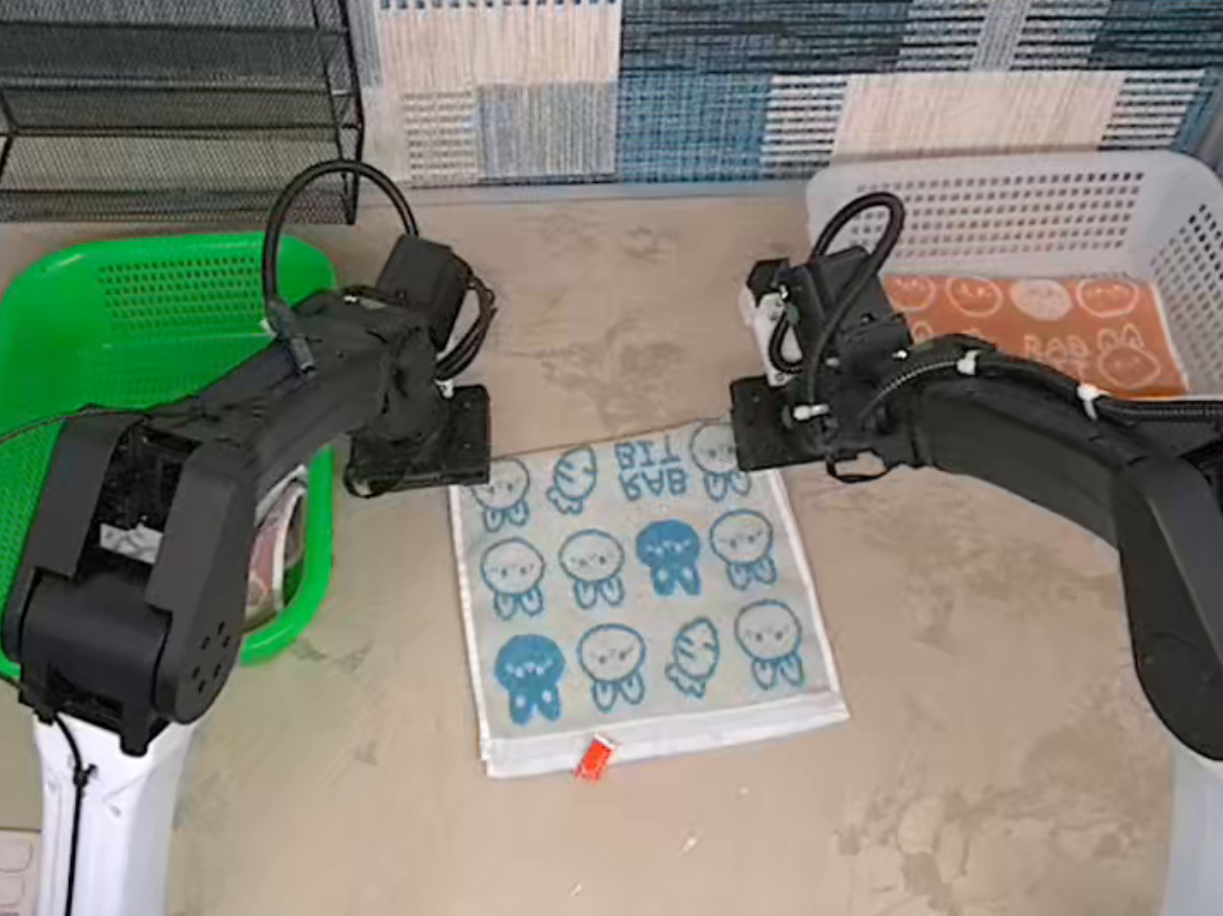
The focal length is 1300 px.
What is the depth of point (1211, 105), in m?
1.196
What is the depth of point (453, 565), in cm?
97.7
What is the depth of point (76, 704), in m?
0.594
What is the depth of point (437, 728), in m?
0.907
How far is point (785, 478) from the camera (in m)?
0.991
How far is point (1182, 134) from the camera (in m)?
1.233
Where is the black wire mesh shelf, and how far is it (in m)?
(105, 26), 1.116 m
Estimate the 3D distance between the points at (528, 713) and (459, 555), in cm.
13.1
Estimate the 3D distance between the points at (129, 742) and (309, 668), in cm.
37.1
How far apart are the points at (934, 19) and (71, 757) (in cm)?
90.9
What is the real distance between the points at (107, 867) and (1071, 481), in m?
0.488
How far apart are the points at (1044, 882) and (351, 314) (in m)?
0.574
